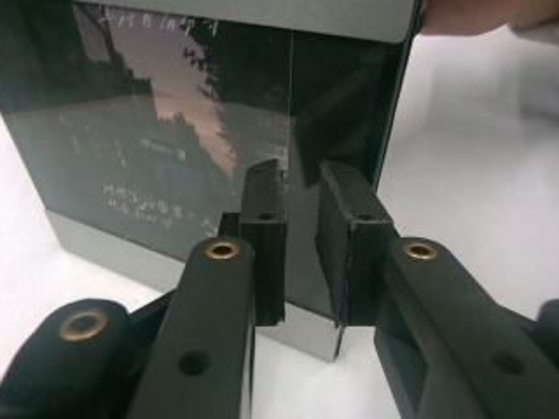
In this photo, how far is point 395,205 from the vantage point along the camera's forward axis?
211 mm

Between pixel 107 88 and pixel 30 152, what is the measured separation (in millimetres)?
76

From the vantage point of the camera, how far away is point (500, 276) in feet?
0.59

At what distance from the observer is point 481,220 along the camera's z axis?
0.658ft

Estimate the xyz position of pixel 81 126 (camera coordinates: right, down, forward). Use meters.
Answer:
(-0.071, -0.030, 0.135)

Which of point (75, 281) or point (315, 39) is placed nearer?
point (315, 39)

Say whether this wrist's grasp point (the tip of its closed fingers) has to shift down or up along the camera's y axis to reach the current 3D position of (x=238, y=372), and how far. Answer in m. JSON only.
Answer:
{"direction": "down", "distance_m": 0.027}

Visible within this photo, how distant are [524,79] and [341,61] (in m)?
0.25

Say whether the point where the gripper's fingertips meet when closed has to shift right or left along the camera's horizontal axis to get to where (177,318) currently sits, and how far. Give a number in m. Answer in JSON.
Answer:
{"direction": "left", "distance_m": 0.020}

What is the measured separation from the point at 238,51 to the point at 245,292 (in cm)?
5.7

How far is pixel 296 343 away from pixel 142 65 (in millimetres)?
124

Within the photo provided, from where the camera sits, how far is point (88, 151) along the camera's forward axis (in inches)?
5.69

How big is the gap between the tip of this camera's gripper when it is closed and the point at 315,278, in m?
0.04

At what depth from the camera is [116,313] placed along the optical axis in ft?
0.21

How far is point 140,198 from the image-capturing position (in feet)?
0.50

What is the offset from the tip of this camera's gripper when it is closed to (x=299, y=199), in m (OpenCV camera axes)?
(0.002, 0.002, 0.001)

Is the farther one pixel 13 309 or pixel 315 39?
pixel 13 309

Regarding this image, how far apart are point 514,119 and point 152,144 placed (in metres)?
0.23

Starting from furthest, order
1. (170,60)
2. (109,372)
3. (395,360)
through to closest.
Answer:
(170,60), (395,360), (109,372)

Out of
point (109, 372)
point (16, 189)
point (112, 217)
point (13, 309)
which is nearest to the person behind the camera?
point (109, 372)

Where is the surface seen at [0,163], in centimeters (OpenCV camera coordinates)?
(-19.3, -3.2, 25.9)

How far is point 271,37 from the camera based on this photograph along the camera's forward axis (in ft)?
0.28

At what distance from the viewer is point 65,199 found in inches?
6.96

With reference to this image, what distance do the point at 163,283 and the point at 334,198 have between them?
0.12 meters

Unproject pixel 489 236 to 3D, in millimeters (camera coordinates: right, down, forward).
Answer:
(108, 14, 194)

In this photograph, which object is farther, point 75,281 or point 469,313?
point 75,281

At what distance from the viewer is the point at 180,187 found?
0.13 m
